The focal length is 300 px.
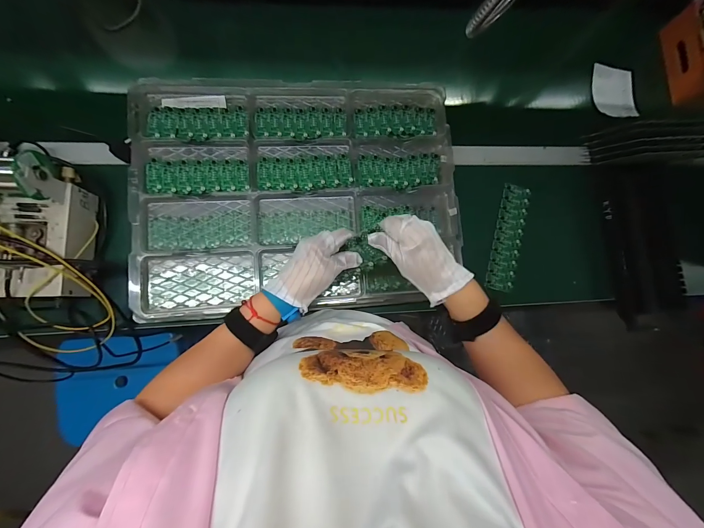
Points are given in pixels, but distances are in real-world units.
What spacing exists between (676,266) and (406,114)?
0.664 metres

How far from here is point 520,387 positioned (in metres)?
0.334

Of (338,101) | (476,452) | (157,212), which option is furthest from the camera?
(338,101)

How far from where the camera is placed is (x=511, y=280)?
0.613 metres

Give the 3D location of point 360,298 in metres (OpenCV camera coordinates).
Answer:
(0.015, 0.059, 0.510)

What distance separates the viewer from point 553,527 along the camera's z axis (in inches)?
6.70

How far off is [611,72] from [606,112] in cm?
10.8

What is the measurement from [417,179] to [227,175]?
33.8 centimetres

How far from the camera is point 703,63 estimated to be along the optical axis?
68.0 cm

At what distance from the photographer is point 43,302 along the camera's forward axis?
467 millimetres

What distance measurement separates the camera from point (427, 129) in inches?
22.44

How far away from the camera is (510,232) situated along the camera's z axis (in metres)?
0.626

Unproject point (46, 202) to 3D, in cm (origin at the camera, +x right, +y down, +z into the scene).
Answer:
(-47.6, -9.6, 46.6)

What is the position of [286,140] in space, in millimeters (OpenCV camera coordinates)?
(-117, -222, 534)

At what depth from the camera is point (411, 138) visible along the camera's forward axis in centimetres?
56.8

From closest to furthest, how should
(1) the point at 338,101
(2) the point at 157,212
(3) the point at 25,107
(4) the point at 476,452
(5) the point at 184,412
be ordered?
(4) the point at 476,452 < (5) the point at 184,412 < (2) the point at 157,212 < (1) the point at 338,101 < (3) the point at 25,107

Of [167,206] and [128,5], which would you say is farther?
[128,5]

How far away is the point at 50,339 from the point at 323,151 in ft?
2.559

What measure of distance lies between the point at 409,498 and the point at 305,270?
9.51 inches

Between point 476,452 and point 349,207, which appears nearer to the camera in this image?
point 476,452

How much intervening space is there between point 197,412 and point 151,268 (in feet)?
1.185

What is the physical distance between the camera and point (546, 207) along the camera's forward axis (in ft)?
2.186
